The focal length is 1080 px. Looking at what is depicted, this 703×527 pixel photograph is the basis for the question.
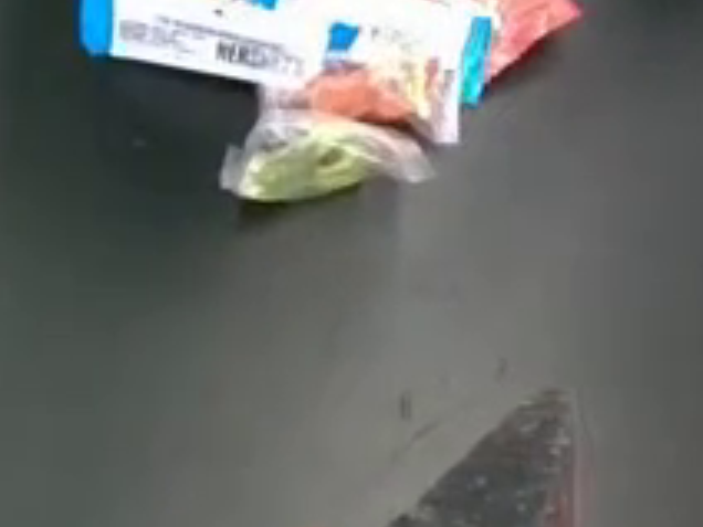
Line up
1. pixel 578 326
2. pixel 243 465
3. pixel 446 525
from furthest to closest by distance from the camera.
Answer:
pixel 578 326 > pixel 243 465 > pixel 446 525

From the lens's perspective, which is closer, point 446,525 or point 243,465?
point 446,525

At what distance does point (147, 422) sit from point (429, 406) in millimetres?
87

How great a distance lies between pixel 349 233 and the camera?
385 mm

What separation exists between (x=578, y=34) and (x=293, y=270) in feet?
0.55

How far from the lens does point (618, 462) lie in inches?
14.19

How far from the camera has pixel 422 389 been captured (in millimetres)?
362

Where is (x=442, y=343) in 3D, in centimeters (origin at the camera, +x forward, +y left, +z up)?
(37.1, -3.2, -2.7)

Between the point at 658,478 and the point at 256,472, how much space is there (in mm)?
134

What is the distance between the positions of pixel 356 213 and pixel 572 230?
0.08m

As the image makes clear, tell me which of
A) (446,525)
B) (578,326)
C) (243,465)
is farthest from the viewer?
(578,326)

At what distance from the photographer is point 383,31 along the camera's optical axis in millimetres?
402

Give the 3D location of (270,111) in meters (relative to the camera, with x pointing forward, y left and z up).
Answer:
(0.387, 0.026, 0.053)

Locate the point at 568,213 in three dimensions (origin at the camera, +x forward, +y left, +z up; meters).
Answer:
(0.404, -0.083, 0.019)

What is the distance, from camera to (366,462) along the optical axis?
34.7 cm

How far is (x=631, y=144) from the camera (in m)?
0.42

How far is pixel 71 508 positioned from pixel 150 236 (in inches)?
3.59

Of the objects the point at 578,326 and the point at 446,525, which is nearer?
the point at 446,525

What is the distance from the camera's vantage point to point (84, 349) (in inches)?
13.88

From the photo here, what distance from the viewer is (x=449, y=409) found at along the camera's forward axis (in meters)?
0.36

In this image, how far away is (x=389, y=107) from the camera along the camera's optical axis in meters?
0.40
